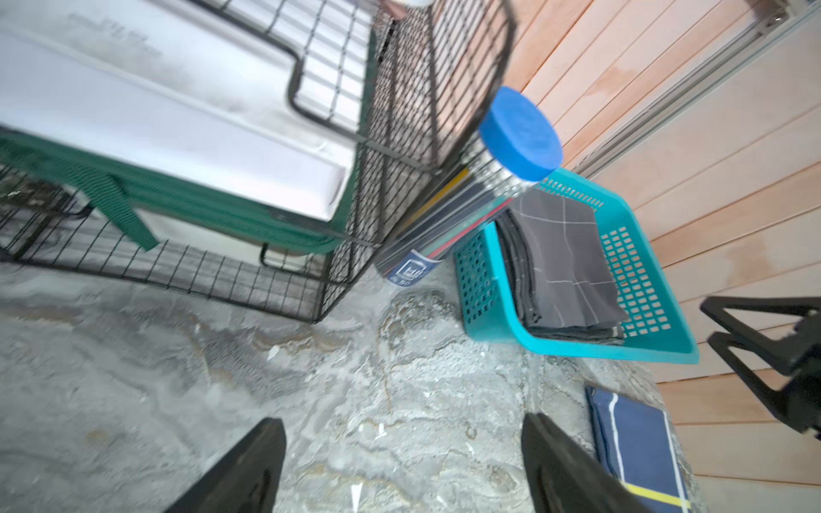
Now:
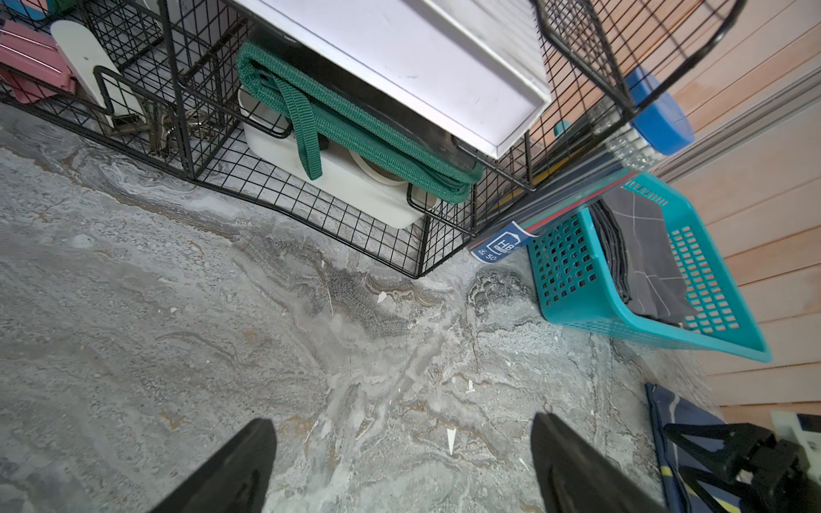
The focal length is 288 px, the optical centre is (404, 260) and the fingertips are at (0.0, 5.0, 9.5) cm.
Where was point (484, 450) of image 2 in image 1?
[395, 498]
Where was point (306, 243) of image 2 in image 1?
[175, 308]
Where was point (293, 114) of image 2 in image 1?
[85, 193]
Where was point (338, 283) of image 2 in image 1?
[217, 347]
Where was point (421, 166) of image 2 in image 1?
[269, 225]
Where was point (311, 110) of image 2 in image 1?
[110, 184]
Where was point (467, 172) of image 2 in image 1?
[315, 230]
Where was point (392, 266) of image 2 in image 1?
[284, 315]
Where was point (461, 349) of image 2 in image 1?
[370, 391]
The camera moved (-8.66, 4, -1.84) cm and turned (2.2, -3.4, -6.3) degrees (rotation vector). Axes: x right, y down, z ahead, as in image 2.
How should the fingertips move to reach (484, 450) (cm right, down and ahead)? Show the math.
Same point in image 1: (395, 498)
Lens distortion: small
With the camera's turn undone = (395, 498) rotated by (-2.2, 3.4, 6.3) degrees = (385, 515)
Shift in x = 385 - 484 = -99 px
Pixels from centre = 385 - 404 = -19 px
Depth = (focal length × move right - pixels from centre × move ahead) / shift = (288 × (-8.66) - (-19) × (-1.84)) / (-99) = (-2494.08 - 34.96) / (-99) = -2529.04 / (-99) = 25.5 cm
Right of the camera ≈ 7.1 cm
Down from the camera ≈ 15.8 cm
From the fingertips = (right, down, depth) - fingertips = (7.1, 15.8, 25.5) - (0.0, 5.0, 9.5) = (7.1, 10.8, 16.0) cm
Would closing now pinch that exact spot? no
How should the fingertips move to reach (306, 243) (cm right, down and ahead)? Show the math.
Same point in image 1: (175, 308)
Lens distortion: small
With the camera's turn undone = (175, 308) rotated by (-2.2, 3.4, 6.3) degrees = (196, 293)
Shift in x = 196 - 306 = -110 px
Pixels from centre = 196 - 404 = -208 px
Depth = (focal length × move right - pixels from centre × move ahead) / shift = (288 × (-8.66) - (-208) × (-1.84)) / (-110) = (-2494.08 - 382.72) / (-110) = -2876.8 / (-110) = 26.2 cm
Right of the camera = (x - centre x) × depth / focal length = (306 - 404) × 26.2 / 288 = -8.9 cm
Down from the camera = (y - centre y) × depth / focal length = (243 - 260) × 26.2 / 288 = -1.5 cm
From the fingertips = (right, down, depth) - fingertips = (-8.9, -1.5, 26.2) - (0.0, 5.0, 9.5) = (-8.9, -6.5, 16.7) cm
Would closing now pinch that exact spot? no
